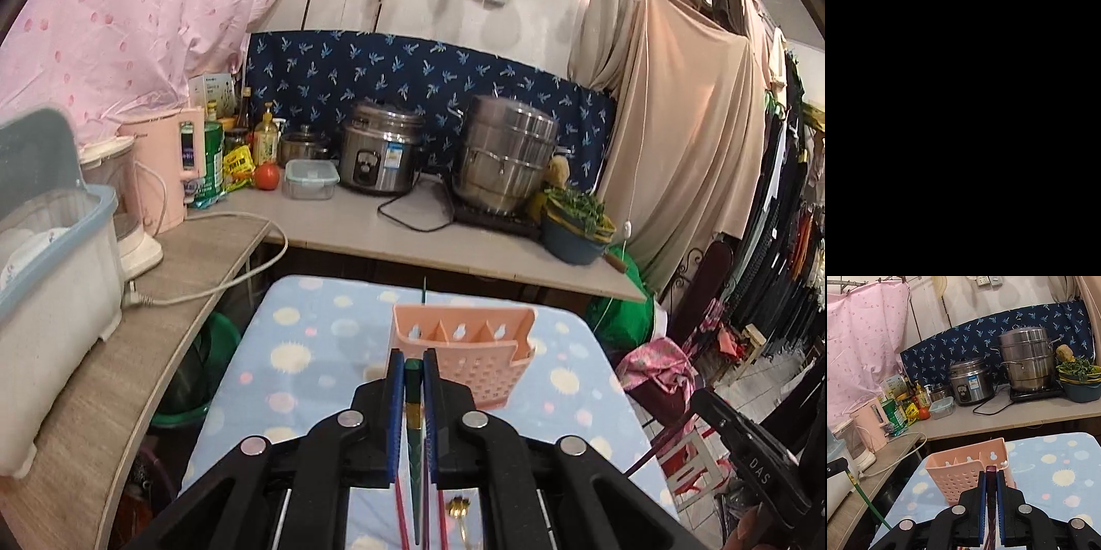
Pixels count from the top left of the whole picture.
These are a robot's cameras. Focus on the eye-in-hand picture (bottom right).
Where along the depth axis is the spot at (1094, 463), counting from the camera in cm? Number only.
34.8
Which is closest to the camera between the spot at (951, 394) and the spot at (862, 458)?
spot at (862, 458)
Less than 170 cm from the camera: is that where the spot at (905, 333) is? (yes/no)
Yes.
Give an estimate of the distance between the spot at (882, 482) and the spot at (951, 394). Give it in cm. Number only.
81.2
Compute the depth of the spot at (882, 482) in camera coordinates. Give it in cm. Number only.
53.3
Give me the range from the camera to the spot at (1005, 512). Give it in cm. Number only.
6.6
